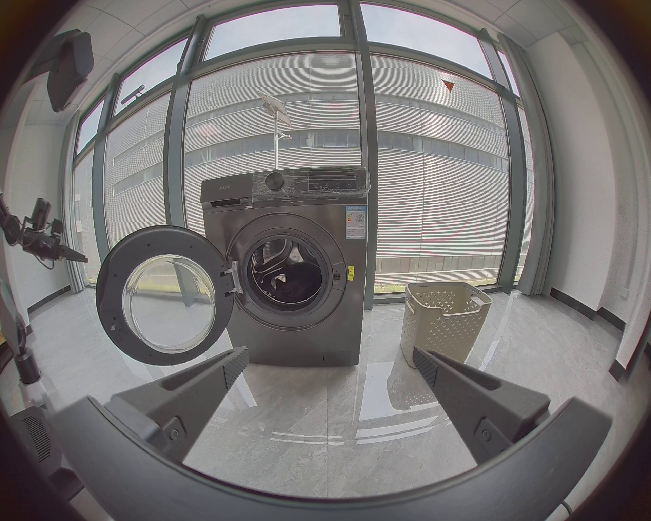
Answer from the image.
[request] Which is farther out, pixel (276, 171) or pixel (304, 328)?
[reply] Pixel (304, 328).
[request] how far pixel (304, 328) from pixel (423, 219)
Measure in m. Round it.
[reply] 1.10 meters.
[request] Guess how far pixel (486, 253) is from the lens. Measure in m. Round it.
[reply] 1.26 meters.
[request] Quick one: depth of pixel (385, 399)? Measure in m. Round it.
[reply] 0.57 meters.
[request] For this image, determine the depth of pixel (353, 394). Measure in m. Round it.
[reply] 0.61 meters.
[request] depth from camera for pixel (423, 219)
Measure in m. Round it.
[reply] 1.17 meters.
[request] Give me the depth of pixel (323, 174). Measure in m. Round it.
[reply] 0.53 meters.
